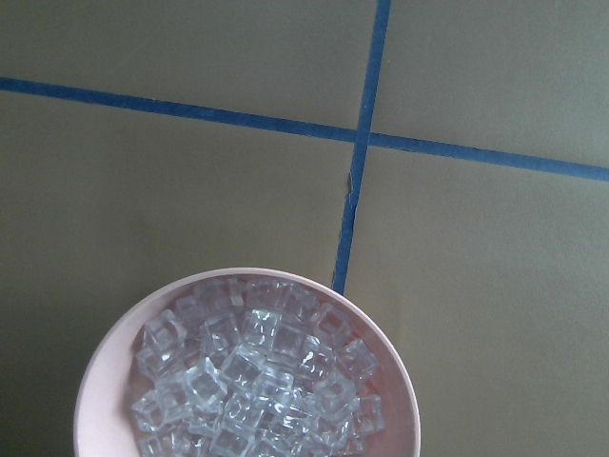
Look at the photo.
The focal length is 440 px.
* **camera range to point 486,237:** 35 centimetres
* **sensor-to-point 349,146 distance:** 34 centimetres
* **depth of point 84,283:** 35 centimetres
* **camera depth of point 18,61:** 34 centimetres
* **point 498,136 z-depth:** 34 centimetres
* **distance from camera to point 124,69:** 34 centimetres
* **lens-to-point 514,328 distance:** 35 centimetres
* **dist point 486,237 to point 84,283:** 32 centimetres
